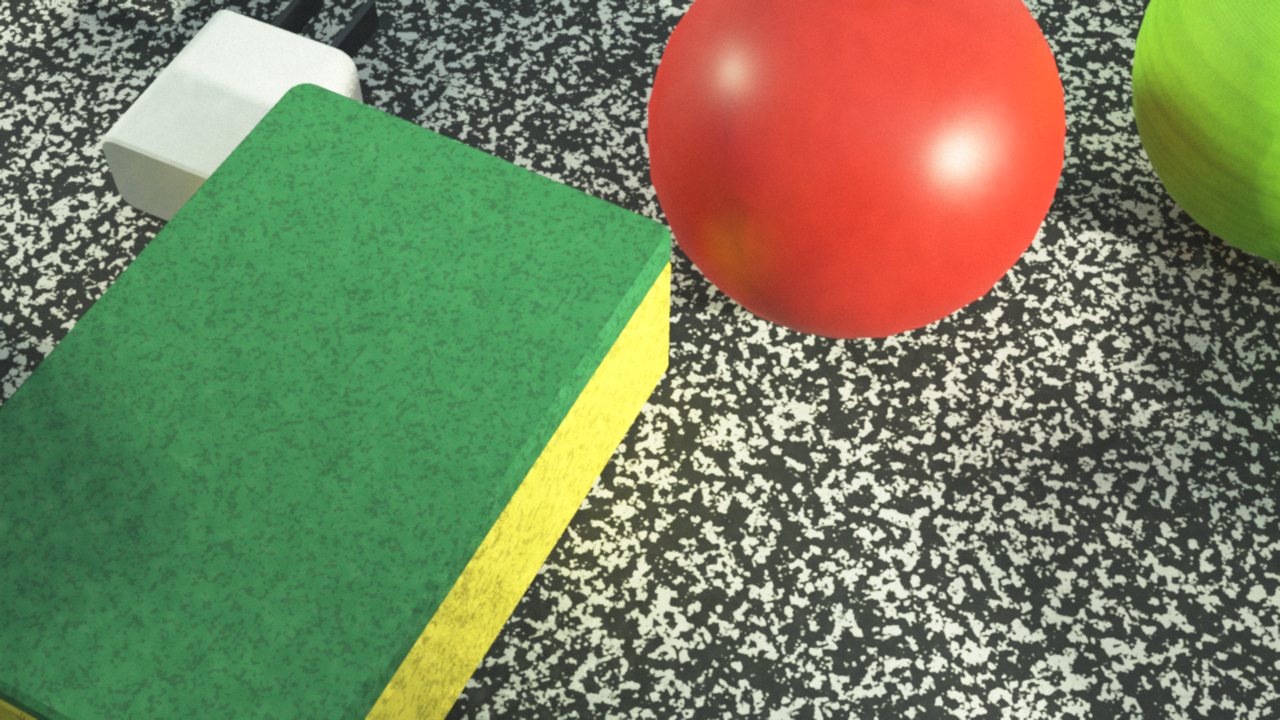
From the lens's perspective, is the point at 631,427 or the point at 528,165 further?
the point at 528,165

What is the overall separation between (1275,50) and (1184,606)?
0.279 feet

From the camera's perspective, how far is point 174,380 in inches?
9.26

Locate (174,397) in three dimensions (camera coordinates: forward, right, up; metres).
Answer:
(0.233, -0.065, -0.005)

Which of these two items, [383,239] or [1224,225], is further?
[1224,225]

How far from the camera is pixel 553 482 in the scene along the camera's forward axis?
0.802 ft

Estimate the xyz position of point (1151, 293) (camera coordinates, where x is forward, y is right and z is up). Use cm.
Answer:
(28.9, 8.8, 1.1)

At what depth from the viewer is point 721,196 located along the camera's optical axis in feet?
0.814

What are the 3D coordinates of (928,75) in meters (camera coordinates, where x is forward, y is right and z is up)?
(0.238, 0.041, 0.040)

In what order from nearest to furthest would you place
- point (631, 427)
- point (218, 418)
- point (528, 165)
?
point (218, 418)
point (631, 427)
point (528, 165)

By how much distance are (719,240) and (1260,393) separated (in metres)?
0.096

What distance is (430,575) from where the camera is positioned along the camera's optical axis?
217 mm

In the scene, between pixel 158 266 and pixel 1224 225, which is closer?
pixel 158 266

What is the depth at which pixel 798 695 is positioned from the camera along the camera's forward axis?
0.805ft

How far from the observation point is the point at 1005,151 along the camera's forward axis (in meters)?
0.243

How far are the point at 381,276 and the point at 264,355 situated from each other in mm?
21

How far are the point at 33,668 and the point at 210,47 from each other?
0.129 m

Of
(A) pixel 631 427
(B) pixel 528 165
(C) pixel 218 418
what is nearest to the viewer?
(C) pixel 218 418

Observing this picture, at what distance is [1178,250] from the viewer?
0.295 metres

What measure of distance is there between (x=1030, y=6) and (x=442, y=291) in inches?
5.88

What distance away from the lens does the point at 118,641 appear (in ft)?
0.694

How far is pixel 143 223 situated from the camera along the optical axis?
29.8 cm
